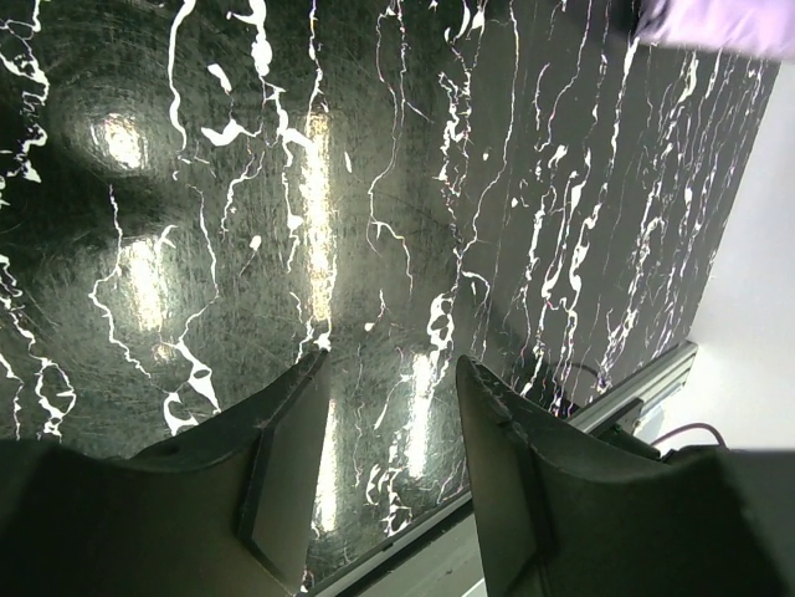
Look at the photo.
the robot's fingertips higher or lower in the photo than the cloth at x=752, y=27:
lower
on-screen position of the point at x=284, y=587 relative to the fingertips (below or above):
below
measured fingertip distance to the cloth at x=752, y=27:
13 in
